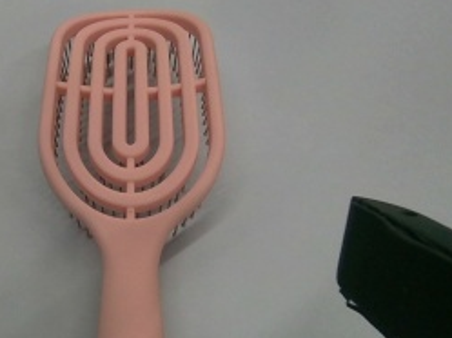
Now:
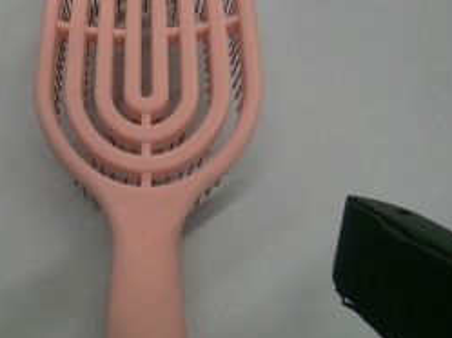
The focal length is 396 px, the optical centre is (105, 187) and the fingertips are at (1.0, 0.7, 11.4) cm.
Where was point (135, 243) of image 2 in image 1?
[121, 267]
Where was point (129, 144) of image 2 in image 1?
[116, 183]
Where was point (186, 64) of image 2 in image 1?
[163, 117]
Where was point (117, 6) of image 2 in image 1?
[106, 66]
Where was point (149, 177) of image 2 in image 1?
[133, 210]
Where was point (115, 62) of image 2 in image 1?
[104, 114]
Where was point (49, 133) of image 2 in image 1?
[50, 174]
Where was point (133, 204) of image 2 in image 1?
[120, 233]
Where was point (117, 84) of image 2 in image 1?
[106, 132]
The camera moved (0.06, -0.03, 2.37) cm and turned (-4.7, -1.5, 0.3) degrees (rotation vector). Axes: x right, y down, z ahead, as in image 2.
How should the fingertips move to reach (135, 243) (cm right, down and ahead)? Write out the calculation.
In image 1: (121, 267)
Lens distortion: small
Corrected for the turn = (121, 267) rotated by (4.7, 1.5, -0.3) degrees = (131, 234)
Parallax in y = 234 - 243 = -9 px, too small to triangulate
Depth by eye ≈ 11.4 cm
Right of the camera = (x - centre x) · depth / focal length = (135 - 105) · 11.4 / 396 = 0.9 cm
Down from the camera = (y - centre y) · depth / focal length = (243 - 187) · 11.4 / 396 = 1.6 cm
From the fingertips = (right, down, depth) - fingertips = (0.9, 1.6, 11.4) - (1.0, 0.7, 11.4) = (-0.1, 0.9, 0.0) cm
Between the fingers? yes
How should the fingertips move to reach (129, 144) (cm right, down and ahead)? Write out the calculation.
In image 1: (116, 183)
Lens distortion: small
Corrected for the turn = (116, 183) rotated by (4.7, 1.5, -0.3) degrees = (126, 150)
Parallax in y = 150 - 144 = 6 px, too small to triangulate
Depth by eye ≈ 12.7 cm
Right of the camera = (x - centre x) · depth / focal length = (129 - 105) · 12.7 / 396 = 0.8 cm
Down from the camera = (y - centre y) · depth / focal length = (144 - 187) · 12.7 / 396 = -1.4 cm
From the fingertips = (right, down, depth) - fingertips = (0.8, -1.4, 12.7) - (1.0, 0.7, 11.4) = (-0.2, -2.1, 1.3) cm
Between the fingers? no
